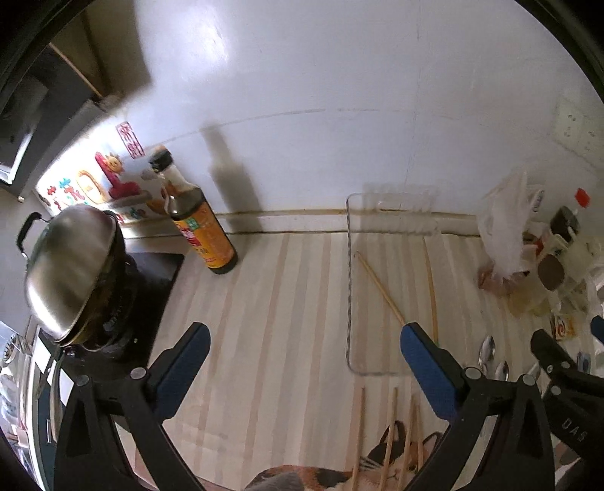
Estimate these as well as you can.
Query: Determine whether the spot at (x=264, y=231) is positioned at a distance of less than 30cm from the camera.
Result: no
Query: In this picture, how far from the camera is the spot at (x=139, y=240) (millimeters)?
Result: approximately 503mm
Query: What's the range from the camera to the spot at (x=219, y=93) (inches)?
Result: approximately 9.2in
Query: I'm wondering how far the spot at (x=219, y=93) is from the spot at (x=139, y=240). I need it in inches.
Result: approximately 18.0in
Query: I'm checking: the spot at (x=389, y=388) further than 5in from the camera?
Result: yes
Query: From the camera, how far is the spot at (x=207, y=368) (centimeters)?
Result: approximately 30.4cm
